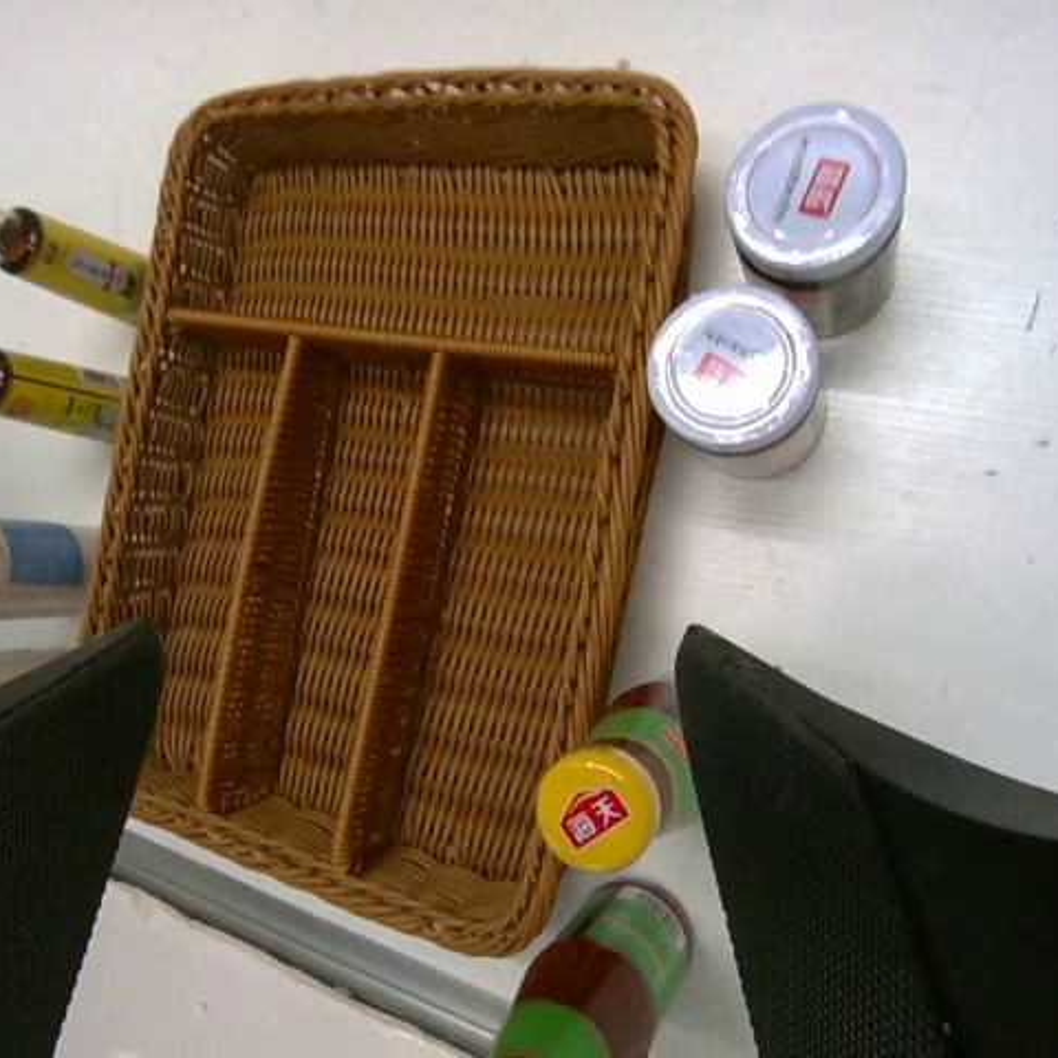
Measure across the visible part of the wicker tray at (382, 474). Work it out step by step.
Real size ≈ 39.9 cm
Edge pixels: (307, 888), (453, 74)
Apparent size = √((453 − 307)² + (888 − 74)²) = 827 px
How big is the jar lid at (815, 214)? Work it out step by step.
Real size ≈ 6.3 cm
Edge pixels: (815, 104), (815, 281)
Apparent size = 281 − 104 = 177 px
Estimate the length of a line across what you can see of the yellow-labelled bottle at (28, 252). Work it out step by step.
Real size ≈ 3.4 cm
Edge pixels: (20, 274), (43, 216)
Apparent size = √((43 − 20)² + (274 − 216)²) = 62 px
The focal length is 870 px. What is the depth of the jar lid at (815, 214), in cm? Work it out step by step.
Distance from the camera = focal length × real size / apparent size = 870 × 6.3 / 177 = 31.0 cm
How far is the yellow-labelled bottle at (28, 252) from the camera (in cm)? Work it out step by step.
Distance from the camera = focal length × real size / apparent size = 870 × 3.4 / 62 = 47.7 cm
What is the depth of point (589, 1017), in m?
0.295
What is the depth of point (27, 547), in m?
0.488
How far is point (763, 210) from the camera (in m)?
0.313
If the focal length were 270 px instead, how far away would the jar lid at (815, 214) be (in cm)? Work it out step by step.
Distance from the camera = focal length × real size / apparent size = 270 × 6.3 / 177 = 9.6 cm
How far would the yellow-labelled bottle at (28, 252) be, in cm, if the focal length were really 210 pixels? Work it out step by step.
Distance from the camera = focal length × real size / apparent size = 210 × 3.4 / 62 = 11.5 cm
